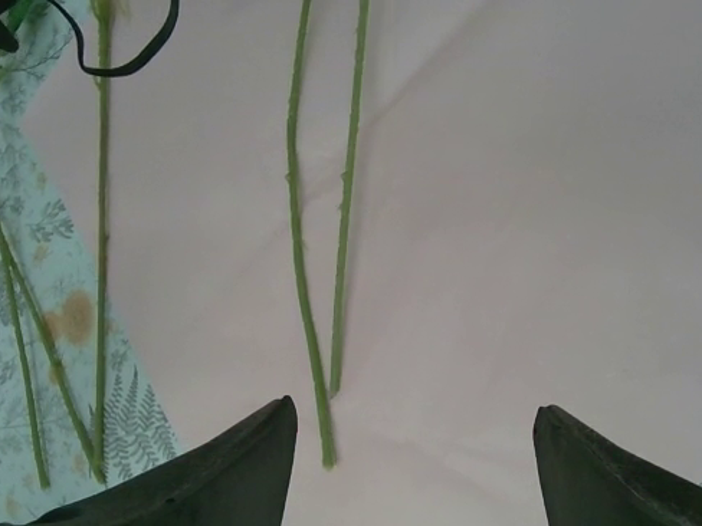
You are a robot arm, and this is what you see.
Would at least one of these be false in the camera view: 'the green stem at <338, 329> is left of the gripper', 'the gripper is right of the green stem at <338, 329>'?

no

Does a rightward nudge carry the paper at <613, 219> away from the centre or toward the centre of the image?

away from the centre

